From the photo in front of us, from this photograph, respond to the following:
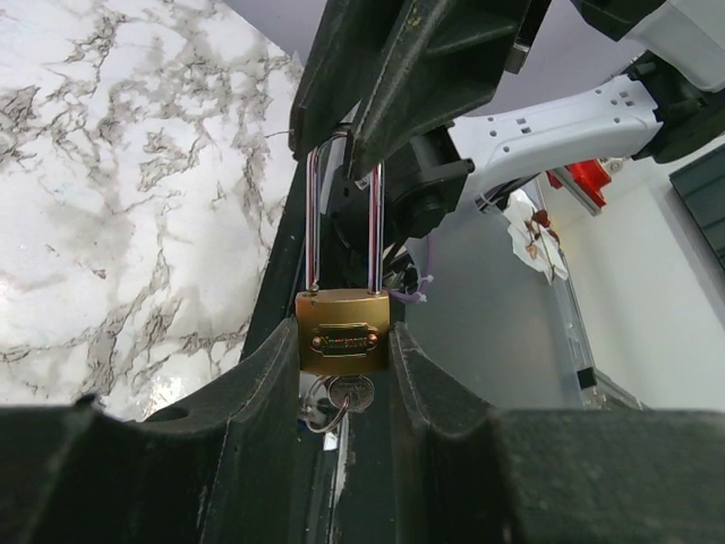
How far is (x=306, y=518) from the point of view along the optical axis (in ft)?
0.219

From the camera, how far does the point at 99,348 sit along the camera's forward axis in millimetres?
267

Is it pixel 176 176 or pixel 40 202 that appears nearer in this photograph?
pixel 40 202

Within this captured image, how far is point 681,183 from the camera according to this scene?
2.363m

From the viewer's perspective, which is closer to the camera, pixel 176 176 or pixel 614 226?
pixel 176 176

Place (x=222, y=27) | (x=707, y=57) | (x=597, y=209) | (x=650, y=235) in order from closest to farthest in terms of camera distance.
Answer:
(x=707, y=57) < (x=222, y=27) < (x=597, y=209) < (x=650, y=235)

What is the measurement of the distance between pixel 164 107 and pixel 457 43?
34.3 centimetres

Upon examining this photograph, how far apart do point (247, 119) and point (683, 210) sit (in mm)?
2559

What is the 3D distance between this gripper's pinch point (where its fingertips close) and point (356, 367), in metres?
0.048

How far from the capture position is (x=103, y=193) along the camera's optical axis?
12.43 inches

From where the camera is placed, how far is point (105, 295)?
28.4cm

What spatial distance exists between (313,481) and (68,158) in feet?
1.113

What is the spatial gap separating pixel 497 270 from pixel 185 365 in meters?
0.518

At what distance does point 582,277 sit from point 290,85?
2.360 meters

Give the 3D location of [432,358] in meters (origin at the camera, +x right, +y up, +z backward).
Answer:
(0.071, -0.087, -0.476)

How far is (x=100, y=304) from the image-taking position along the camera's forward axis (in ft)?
0.917

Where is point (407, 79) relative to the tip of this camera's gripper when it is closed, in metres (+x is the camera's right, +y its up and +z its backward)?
(0.017, 0.070, 0.035)

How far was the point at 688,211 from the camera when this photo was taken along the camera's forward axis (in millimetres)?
2266

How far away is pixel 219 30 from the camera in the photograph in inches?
19.78

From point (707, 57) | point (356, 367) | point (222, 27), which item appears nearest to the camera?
point (356, 367)

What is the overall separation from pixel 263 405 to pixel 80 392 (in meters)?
0.224

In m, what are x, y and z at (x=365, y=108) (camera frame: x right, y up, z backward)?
(0.000, 0.042, -0.109)

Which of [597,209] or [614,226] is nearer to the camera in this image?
[597,209]

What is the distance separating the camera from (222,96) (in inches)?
17.78

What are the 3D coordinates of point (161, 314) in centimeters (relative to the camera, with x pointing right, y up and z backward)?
(-14.0, -2.5, -30.3)

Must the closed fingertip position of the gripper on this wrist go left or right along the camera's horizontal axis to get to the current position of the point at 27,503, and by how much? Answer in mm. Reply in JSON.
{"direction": "left", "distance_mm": 17}

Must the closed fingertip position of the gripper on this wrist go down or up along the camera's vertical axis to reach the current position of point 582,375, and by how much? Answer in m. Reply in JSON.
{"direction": "down", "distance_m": 0.138}
